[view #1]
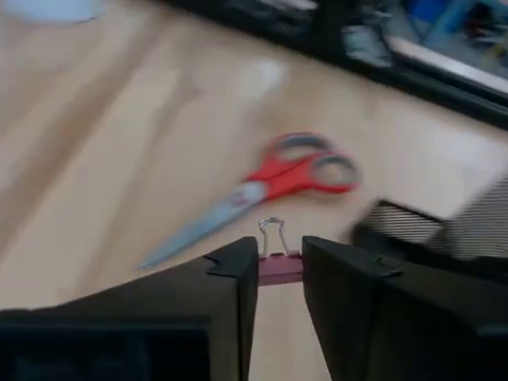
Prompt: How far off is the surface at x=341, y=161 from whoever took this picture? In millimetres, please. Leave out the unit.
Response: 285

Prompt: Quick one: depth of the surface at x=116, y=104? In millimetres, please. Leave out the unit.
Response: 262

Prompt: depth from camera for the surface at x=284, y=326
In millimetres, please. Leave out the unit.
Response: 194

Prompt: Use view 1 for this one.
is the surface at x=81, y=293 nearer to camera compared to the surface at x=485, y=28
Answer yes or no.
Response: Yes.

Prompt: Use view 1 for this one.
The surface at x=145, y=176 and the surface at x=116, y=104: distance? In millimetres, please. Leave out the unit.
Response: 75

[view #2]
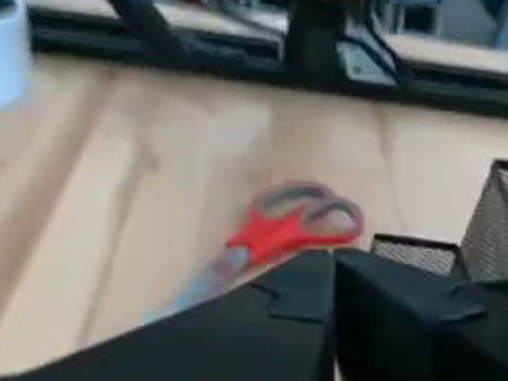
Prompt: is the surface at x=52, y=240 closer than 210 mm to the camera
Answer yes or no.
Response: No.

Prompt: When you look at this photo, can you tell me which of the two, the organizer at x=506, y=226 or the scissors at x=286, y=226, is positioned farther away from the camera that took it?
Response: scissors

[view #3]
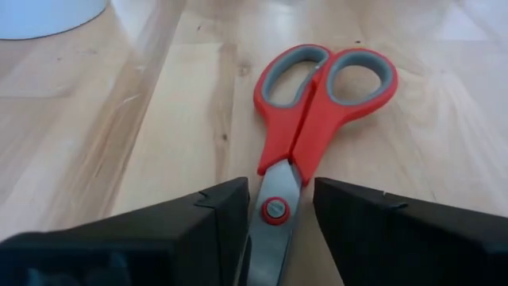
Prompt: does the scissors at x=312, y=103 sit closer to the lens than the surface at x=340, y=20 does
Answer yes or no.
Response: Yes.

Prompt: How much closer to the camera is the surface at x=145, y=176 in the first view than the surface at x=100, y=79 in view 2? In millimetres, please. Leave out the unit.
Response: 326

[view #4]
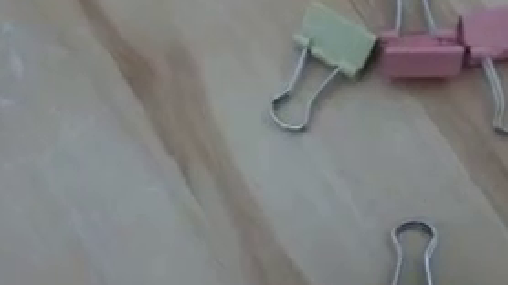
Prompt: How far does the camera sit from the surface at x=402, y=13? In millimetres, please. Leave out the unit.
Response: 105

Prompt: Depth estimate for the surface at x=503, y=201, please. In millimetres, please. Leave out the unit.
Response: 92

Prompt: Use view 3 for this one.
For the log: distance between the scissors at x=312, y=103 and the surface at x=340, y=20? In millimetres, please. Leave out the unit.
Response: 108

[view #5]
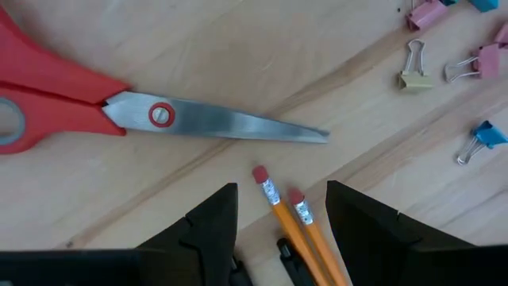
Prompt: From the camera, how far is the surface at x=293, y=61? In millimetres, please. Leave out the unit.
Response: 123

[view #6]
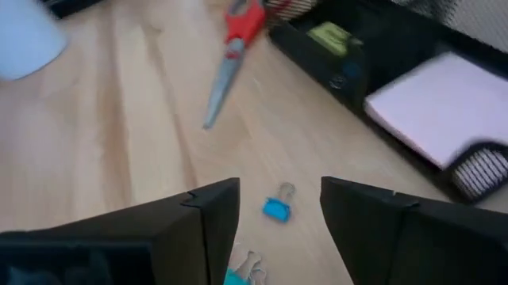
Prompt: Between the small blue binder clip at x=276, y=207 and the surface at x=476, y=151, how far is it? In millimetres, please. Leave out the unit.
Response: 107

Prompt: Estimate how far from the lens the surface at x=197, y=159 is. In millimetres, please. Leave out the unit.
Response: 189

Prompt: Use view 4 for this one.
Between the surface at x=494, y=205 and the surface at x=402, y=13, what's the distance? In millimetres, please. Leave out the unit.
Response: 38

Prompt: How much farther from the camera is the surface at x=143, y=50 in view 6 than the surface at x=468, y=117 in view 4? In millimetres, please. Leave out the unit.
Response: 187

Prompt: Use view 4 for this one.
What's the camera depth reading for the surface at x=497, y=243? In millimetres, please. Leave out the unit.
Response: 90

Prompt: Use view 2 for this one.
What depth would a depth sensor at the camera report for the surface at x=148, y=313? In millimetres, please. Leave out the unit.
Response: 345

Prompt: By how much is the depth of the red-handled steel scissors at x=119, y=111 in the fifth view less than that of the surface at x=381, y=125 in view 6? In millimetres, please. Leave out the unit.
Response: 46

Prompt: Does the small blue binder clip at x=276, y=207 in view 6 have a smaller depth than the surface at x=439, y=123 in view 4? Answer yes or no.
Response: No.

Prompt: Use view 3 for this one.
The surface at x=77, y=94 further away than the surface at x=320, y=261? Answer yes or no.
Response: Yes.

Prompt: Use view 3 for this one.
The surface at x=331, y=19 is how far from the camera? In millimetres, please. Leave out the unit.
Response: 192

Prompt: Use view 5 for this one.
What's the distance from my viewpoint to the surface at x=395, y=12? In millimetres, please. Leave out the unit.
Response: 124

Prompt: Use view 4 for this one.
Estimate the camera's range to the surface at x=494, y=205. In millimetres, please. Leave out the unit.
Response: 92

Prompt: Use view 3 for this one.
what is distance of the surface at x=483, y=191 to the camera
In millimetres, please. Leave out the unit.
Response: 112

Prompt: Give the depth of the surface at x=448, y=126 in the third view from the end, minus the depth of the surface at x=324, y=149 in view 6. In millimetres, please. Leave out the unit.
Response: -72

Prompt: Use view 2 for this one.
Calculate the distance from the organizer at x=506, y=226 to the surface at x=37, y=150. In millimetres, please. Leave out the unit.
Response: 324

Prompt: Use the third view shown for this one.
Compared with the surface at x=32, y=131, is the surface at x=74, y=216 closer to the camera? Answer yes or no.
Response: Yes.

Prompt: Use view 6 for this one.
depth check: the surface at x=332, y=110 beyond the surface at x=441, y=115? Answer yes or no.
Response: Yes.

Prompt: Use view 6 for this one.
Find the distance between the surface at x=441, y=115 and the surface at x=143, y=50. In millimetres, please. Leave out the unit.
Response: 283

